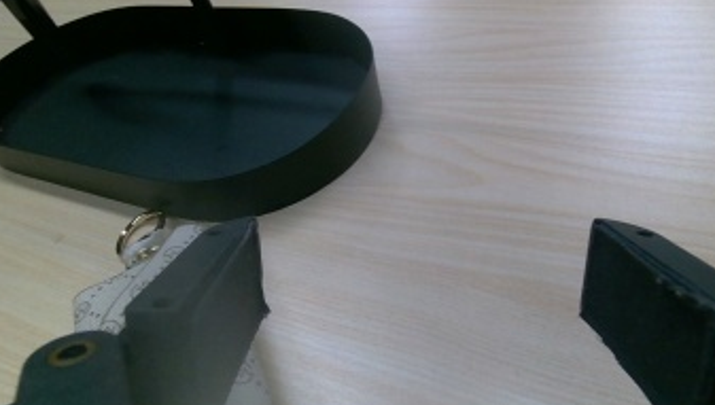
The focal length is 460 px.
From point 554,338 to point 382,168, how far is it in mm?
117

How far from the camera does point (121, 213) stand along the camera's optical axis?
0.835 feet

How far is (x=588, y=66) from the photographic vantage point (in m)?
0.26

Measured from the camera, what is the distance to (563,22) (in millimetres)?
292

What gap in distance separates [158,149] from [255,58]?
0.10m

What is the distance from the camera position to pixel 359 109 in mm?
235

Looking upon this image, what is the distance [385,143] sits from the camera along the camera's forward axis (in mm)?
249

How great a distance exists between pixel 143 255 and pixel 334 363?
0.369 feet

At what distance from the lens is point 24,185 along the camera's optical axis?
291 mm

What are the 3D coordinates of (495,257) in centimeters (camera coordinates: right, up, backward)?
(5.7, -2.3, -18.7)

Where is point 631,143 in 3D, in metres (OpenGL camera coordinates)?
(0.131, 0.028, -0.213)

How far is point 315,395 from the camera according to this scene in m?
0.17

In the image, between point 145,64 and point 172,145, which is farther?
point 145,64

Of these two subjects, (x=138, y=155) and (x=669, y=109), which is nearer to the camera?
(x=669, y=109)

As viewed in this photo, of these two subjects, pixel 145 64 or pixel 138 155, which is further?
pixel 145 64

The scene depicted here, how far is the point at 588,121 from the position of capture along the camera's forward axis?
0.749 feet

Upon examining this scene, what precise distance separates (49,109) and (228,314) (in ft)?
1.14
